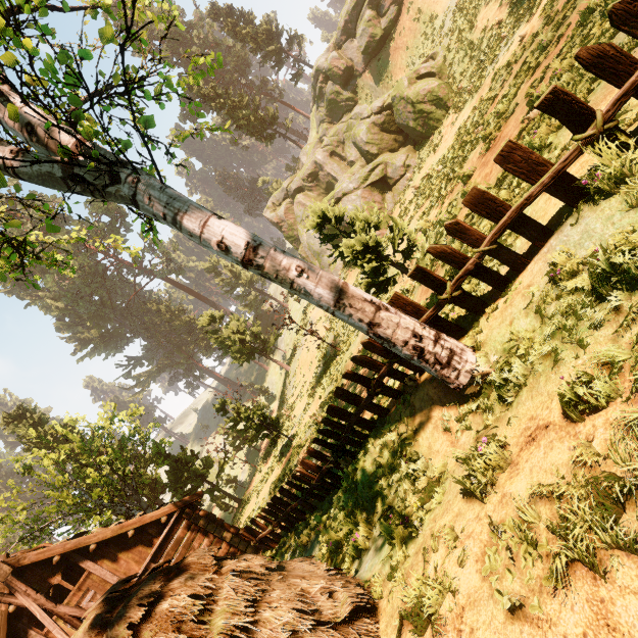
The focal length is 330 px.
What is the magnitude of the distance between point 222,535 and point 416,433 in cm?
1172

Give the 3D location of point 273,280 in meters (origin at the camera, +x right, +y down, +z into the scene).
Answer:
(-0.68, -0.57, 4.79)

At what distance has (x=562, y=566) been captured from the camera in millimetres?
2245

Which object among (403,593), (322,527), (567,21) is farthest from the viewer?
(567,21)

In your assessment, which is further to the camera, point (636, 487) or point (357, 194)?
point (357, 194)

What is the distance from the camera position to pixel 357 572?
5.45 metres

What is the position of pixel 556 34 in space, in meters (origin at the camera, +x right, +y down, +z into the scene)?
(6.98, -8.37, 9.59)

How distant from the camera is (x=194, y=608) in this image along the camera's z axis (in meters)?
3.31

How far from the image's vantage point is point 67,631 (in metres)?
11.0

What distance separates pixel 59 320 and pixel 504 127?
255 feet

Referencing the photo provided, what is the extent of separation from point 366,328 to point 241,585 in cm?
343

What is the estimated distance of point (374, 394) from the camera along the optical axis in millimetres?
6642

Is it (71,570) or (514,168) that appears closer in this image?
(514,168)

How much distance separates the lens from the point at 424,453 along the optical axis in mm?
5383

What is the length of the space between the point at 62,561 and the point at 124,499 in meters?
9.61

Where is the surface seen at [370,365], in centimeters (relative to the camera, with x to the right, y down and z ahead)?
(101, 93, 648)

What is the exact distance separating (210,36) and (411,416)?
209ft

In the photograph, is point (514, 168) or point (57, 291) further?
point (57, 291)

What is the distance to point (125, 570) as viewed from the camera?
12282 mm

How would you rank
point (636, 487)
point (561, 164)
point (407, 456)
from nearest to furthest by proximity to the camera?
point (636, 487) < point (561, 164) < point (407, 456)

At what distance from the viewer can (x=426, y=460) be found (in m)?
5.12

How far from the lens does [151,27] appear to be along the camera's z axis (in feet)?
168

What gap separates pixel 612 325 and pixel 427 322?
2.70 metres
